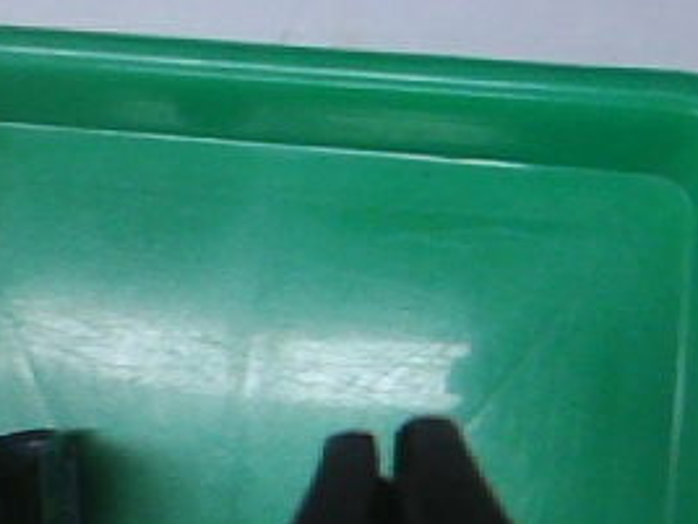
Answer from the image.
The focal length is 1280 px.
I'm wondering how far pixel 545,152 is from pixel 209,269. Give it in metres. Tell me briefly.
Going straight from pixel 209,269 to pixel 545,152 covers 0.092 m.
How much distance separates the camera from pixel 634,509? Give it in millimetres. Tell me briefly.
Relative to the camera, pixel 634,509 sits at a depth of 310 mm.
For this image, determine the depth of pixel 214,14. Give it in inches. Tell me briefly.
In camera coordinates, pixel 214,14 has a depth of 13.4 in.
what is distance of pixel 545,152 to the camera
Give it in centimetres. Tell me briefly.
From the viewpoint of this photo, pixel 545,152 is 32.0 cm away.
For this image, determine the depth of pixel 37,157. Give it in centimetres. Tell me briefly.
Pixel 37,157 is at a depth of 34.5 cm.
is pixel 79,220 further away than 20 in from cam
Nope.
